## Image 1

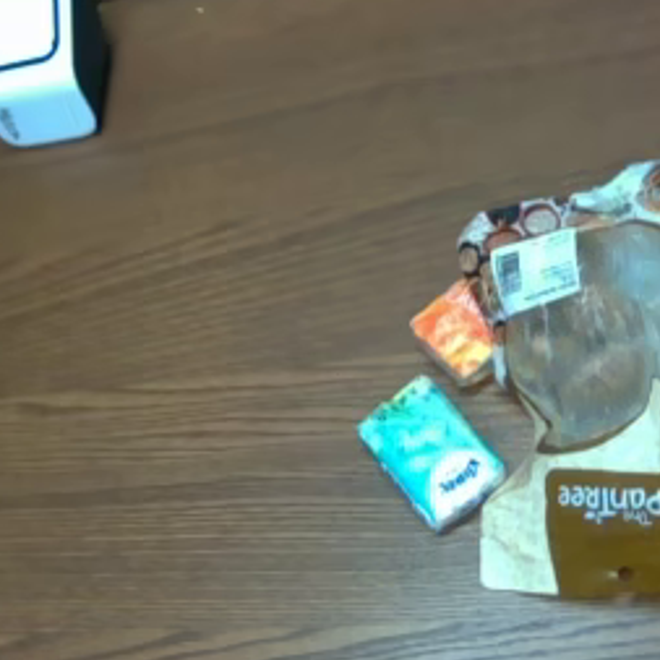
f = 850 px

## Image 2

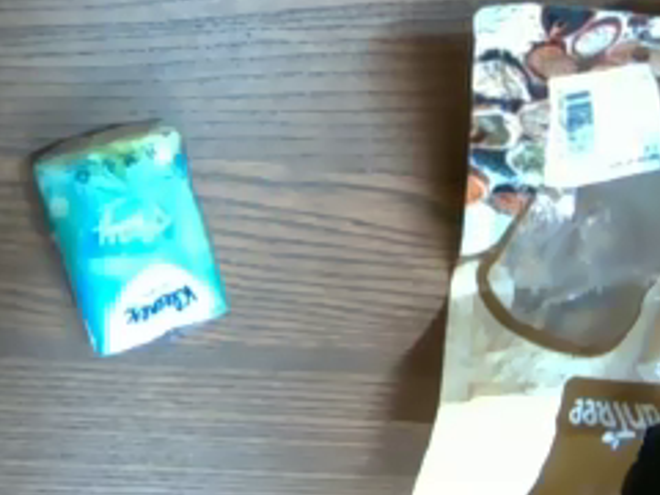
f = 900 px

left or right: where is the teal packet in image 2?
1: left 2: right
1
